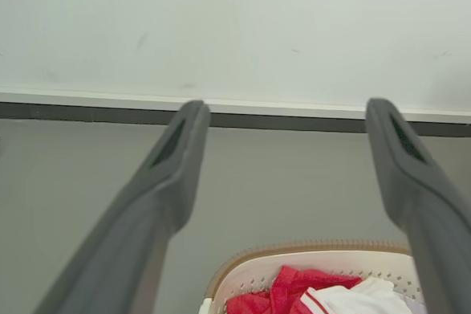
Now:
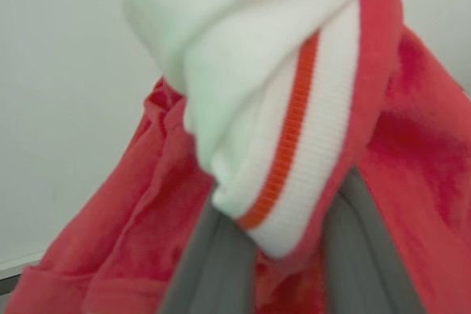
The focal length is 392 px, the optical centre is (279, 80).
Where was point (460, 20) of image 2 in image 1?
out of view
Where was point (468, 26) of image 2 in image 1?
out of view
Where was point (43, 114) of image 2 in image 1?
out of view
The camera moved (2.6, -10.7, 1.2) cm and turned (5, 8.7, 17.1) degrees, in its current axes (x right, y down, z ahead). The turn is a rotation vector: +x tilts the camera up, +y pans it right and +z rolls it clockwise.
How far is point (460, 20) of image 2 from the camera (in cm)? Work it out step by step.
Match in image 1: out of view, so can't triangulate
Depth by eye ≈ 82.4 cm
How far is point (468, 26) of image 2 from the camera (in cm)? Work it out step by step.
Match in image 1: out of view, so can't triangulate
Depth by eye ≈ 84.3 cm
